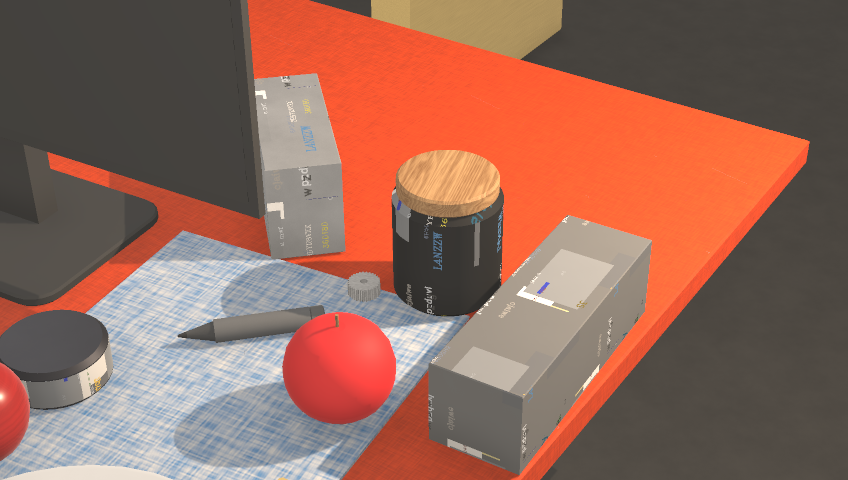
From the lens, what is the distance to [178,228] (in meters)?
1.22

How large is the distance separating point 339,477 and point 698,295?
1.37m

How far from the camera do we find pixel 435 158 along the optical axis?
1.10 metres

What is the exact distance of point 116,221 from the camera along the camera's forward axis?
47.87 inches

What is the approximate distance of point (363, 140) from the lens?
4.438ft

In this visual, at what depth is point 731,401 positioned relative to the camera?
2015 mm

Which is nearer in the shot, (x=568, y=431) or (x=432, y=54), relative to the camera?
(x=568, y=431)

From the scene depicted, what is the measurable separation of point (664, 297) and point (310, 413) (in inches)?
12.95

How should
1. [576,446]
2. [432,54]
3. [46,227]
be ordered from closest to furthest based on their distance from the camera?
1. [46,227]
2. [432,54]
3. [576,446]

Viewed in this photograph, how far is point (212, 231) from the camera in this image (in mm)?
1220

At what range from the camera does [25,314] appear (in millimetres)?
1120

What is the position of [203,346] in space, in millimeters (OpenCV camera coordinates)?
(-173, 84, 1079)

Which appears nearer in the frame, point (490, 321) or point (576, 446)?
point (490, 321)

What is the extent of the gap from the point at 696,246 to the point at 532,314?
0.26 meters

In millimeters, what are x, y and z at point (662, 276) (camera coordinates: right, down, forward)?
(201, 31, 1159)

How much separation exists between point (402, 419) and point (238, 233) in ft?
0.95

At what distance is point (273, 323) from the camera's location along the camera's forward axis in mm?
1079
